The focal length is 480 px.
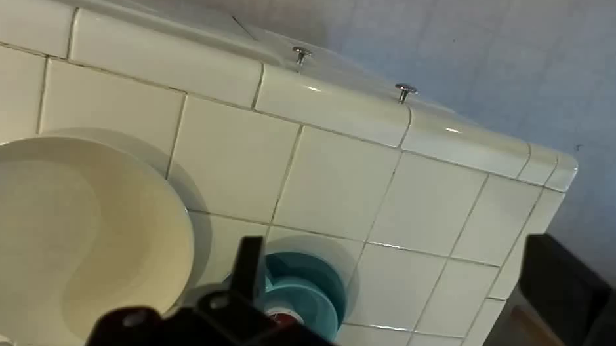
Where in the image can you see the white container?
(281,314)

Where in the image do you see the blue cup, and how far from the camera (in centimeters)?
(317, 306), 47.2 centimeters

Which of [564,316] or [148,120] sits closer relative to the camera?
[564,316]

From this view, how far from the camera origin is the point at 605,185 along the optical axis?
1.752 meters

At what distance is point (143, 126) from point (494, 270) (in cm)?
43.8

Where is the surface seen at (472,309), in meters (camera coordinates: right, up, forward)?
(0.208, -0.173, 0.604)

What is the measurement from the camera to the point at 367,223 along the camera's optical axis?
52.0 cm

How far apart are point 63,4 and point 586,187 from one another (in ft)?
5.956

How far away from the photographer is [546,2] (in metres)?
1.437

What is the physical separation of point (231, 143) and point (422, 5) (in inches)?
42.77

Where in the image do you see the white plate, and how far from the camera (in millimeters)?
(44, 230), 438 millimeters

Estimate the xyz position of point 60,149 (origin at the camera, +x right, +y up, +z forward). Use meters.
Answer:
(-0.206, 0.020, 0.401)

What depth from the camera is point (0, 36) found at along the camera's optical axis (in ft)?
1.244

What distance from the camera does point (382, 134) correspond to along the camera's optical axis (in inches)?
19.08

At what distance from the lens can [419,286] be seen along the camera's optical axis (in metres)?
0.570

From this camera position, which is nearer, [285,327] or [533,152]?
[285,327]

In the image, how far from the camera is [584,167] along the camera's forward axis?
5.583 ft

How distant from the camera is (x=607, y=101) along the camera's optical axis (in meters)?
1.614

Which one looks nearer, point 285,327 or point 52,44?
point 285,327

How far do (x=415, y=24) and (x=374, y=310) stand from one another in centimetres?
102.9
